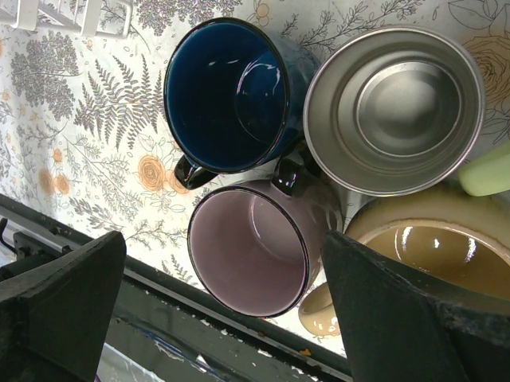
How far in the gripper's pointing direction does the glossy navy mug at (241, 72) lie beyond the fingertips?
The gripper's remaining advance to be level with the glossy navy mug at (241, 72) is 16.5 centimeters.
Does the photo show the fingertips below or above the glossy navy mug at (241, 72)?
The fingertips appear below the glossy navy mug at (241, 72) in the photo.
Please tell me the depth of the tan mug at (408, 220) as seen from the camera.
Along the camera's viewing axis, the tan mug at (408, 220) is 15.8 centimeters out.
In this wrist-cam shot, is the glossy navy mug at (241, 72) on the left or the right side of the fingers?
With respect to the fingers, the glossy navy mug at (241, 72) is located on the right.
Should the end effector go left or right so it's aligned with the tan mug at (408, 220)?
Relative to my fingers, the tan mug at (408, 220) is on my right.
